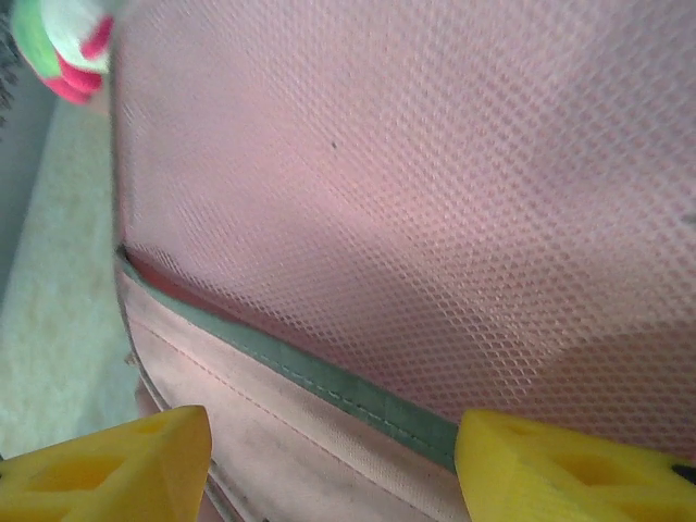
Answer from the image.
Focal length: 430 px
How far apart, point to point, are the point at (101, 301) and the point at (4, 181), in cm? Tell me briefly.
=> Around 37.2 cm.
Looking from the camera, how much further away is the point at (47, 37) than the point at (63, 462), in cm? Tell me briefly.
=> It's 32.6 cm deeper.
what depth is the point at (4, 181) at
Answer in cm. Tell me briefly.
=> About 57.1 cm from the camera.
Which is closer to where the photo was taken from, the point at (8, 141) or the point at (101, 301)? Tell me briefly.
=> The point at (101, 301).
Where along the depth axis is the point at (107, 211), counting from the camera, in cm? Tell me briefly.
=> That's 37.8 cm.
